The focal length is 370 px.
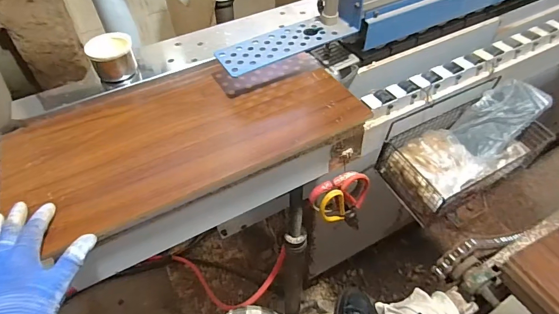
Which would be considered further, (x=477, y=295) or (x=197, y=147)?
(x=477, y=295)

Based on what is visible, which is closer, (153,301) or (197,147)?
(197,147)

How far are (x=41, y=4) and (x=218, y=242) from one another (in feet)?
4.472

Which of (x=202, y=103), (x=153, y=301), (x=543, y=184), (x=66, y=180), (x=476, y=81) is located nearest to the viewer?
(x=66, y=180)

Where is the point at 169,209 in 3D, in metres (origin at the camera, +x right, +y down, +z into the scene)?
(-0.141, 0.066, 0.476)

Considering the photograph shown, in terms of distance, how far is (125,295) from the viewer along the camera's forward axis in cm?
133.1

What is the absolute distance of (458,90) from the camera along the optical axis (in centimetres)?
64.6

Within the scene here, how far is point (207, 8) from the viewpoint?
1.058 metres

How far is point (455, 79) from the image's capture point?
2.096 ft

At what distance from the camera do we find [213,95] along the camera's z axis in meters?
0.581

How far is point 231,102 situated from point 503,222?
1.426 m

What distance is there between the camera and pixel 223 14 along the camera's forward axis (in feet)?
3.624

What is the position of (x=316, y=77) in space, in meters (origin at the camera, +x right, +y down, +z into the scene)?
(0.061, -0.135, 0.615)

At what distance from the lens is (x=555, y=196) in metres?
1.520

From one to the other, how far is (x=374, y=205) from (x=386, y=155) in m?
0.565

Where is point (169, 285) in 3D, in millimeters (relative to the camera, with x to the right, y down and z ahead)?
(-396, 455, 1347)

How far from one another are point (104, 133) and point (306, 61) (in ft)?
1.141

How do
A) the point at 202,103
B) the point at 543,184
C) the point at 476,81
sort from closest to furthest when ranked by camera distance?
the point at 202,103, the point at 476,81, the point at 543,184

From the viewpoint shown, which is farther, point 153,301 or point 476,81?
point 153,301

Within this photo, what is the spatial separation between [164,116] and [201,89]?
0.248ft

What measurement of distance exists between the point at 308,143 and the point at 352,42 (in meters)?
0.269

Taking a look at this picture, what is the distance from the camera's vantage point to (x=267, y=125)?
1.769ft

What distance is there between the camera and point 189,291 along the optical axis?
132.5 cm
